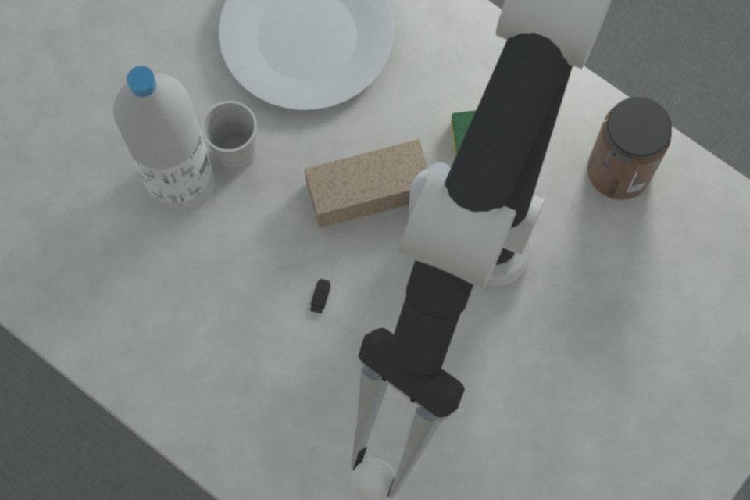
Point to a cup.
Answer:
(231, 133)

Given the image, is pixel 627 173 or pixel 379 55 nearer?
pixel 627 173

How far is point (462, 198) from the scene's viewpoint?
1.114m

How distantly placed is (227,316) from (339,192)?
0.208 m

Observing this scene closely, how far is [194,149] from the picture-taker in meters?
1.603

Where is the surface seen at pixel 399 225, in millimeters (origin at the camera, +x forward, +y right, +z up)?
(1741, 31, 31)

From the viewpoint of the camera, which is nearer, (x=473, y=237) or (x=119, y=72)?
(x=473, y=237)

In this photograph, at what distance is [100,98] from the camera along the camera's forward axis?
5.897ft

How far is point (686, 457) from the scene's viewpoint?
1.648m

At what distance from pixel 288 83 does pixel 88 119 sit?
26.7cm

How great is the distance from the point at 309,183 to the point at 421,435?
555 millimetres

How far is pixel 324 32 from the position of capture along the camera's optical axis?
71.71 inches

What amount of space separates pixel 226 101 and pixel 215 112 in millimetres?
21

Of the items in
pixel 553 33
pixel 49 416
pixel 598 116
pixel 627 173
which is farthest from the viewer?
pixel 49 416

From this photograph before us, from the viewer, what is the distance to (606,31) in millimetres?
2605

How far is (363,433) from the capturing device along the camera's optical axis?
127.9 centimetres

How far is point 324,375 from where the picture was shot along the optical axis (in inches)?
66.20

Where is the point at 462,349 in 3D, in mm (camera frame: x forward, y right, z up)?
(1691, 109, -124)

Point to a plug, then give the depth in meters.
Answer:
[320,295], 1.705 meters
